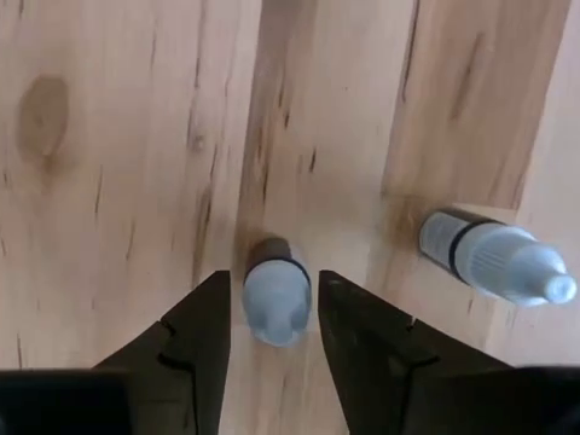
How far away does the small whitish food coloring bottle sit from the point where this was shot?
Options: 10 cm | 65 cm | 18 cm | 35 cm
10 cm
